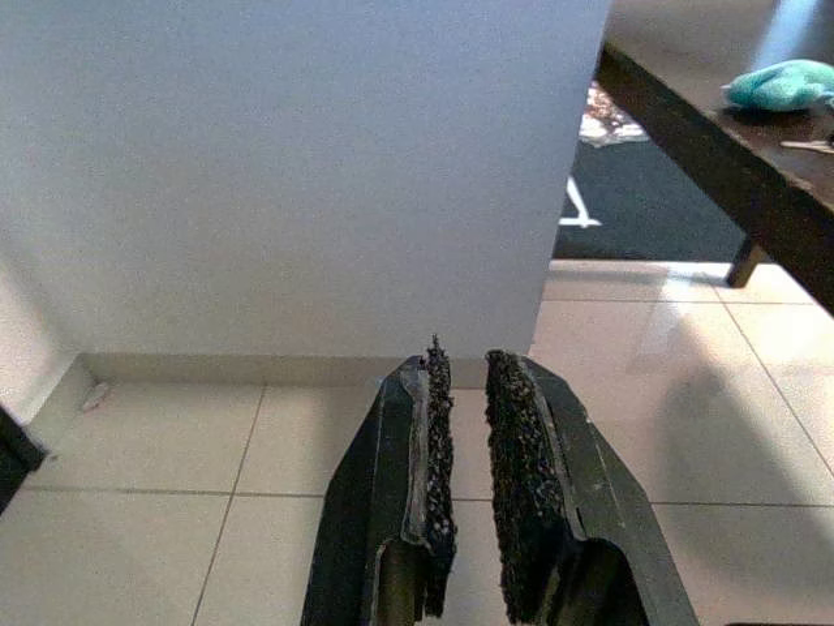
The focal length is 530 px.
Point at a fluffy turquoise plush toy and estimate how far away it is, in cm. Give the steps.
Location: (789, 85)
Edge pixels: (777, 64), (782, 111)
Apparent size = sqrt((782 - 777)^2 + (111 - 64)^2) = 47 px
True size: about 4.3 cm
Depth = focal length * true size / apparent size = 530 * 4.3 / 47 = 48.5 cm
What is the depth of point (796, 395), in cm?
103.0
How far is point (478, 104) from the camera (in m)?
0.718
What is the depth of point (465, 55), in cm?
67.5
